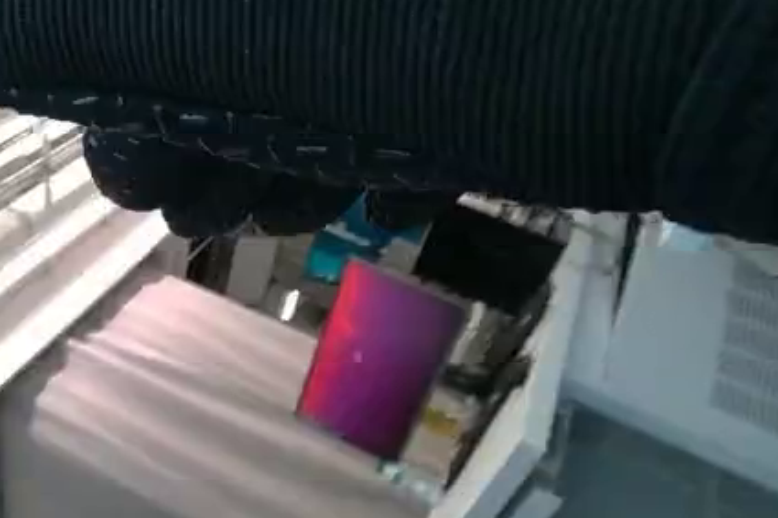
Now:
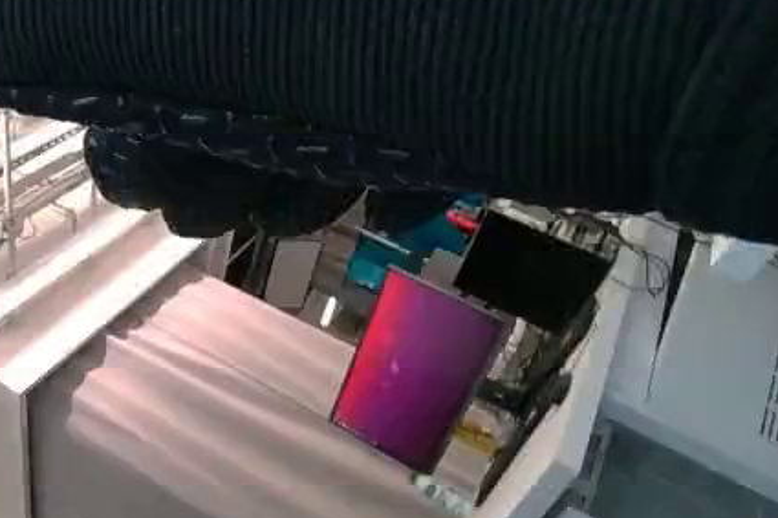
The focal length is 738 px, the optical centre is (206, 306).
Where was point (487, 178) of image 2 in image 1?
on the gripper
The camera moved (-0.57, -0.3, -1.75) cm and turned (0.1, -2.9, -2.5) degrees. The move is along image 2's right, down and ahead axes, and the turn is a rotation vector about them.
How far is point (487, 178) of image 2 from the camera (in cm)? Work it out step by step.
Same point in image 1: it moves with the camera, so can't triangulate
Estimated depth ≈ 7.1 cm
